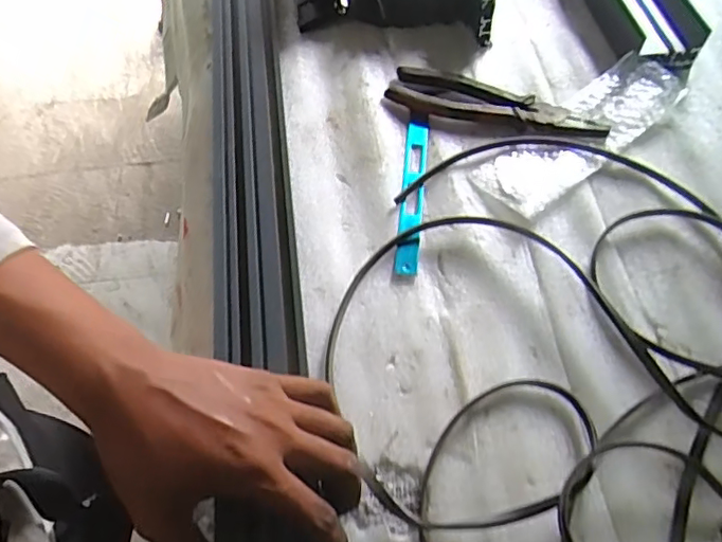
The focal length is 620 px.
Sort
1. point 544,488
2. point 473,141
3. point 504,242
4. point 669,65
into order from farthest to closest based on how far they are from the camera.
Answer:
point 669,65 > point 473,141 > point 504,242 > point 544,488

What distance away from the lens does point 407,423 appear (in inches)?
17.34

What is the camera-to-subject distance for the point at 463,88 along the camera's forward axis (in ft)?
2.044

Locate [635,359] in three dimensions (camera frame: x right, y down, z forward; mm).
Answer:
(209, 67, 471)

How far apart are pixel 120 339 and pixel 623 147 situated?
477 mm

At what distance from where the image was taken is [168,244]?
165.2cm

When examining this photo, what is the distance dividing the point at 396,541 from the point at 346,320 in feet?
0.535

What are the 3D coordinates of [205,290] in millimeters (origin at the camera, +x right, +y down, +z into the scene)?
(-134, 17, 535)

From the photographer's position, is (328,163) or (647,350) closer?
(647,350)

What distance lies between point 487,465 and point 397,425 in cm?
6.7

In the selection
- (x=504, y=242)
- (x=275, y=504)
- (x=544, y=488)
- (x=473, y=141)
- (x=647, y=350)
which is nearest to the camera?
(x=275, y=504)

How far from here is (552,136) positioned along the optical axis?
1.914ft

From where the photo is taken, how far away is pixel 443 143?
586 mm

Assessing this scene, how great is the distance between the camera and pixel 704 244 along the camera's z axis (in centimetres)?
52.5

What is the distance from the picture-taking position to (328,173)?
564 mm

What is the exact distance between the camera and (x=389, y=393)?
1.495 feet

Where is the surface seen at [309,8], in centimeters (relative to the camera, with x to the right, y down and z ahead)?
(-5.8, -29.5, 69.8)

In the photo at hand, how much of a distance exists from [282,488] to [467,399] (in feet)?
0.512

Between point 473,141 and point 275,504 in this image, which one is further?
point 473,141

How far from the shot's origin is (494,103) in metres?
0.609

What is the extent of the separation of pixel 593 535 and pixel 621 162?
338mm

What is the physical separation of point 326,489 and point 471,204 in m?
0.284
